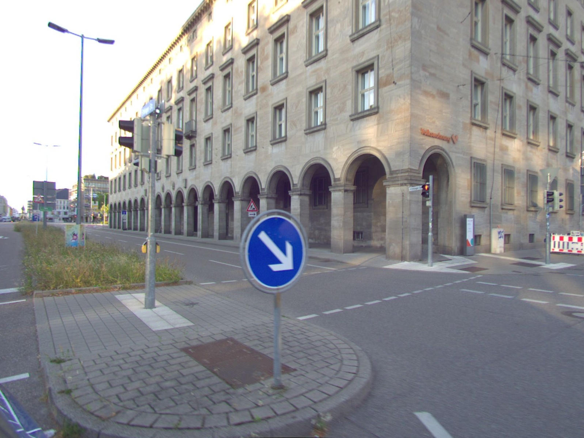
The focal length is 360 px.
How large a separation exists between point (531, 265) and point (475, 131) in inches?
281

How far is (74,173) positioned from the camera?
14.7 meters

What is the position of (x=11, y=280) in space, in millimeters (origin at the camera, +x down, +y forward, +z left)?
(1434, 8714, 6709)

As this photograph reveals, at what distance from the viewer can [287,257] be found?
17315 mm

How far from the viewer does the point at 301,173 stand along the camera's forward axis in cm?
2104

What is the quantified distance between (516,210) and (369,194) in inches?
335

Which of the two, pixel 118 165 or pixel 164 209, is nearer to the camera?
pixel 164 209

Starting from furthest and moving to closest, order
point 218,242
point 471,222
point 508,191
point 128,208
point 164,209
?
point 128,208 → point 164,209 → point 218,242 → point 508,191 → point 471,222

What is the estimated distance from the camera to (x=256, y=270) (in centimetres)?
1195

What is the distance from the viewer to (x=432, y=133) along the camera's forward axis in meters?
16.0

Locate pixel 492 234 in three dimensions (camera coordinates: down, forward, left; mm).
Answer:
(813, 19255, -10604)

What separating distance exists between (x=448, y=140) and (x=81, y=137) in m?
15.8

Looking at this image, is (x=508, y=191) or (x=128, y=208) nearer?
(x=508, y=191)

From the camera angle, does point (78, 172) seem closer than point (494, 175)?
Yes

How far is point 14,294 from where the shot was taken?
7.16 meters

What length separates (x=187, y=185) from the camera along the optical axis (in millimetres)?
35849

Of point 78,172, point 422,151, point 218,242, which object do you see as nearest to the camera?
point 78,172

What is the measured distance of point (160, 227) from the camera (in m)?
45.0

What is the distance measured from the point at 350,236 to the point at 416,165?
4976 mm

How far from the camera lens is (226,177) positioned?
94.8 ft

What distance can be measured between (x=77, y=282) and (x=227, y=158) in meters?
21.9

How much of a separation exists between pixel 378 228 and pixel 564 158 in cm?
1596

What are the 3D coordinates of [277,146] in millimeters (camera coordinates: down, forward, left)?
(-4513, 23157, 945)
